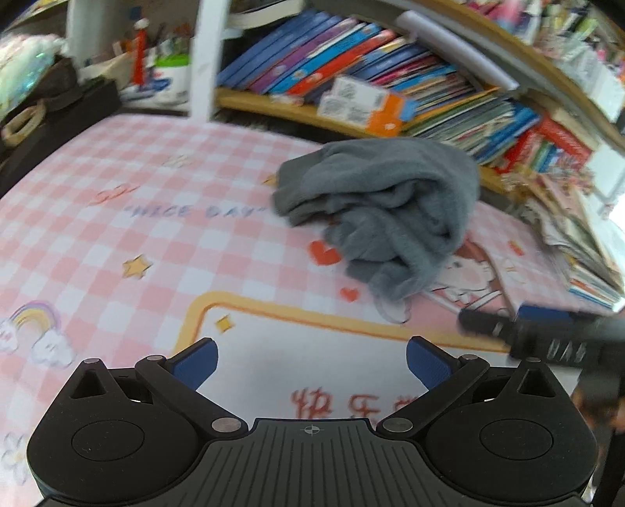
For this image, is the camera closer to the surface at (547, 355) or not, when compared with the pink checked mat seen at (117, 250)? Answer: Yes.
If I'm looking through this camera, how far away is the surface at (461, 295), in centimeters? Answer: 29 cm.
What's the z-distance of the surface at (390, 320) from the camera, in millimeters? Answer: 248 mm.
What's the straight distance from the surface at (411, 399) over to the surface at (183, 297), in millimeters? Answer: 194 mm.
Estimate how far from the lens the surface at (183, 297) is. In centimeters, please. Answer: 21 cm.
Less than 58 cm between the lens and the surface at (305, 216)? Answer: Yes.
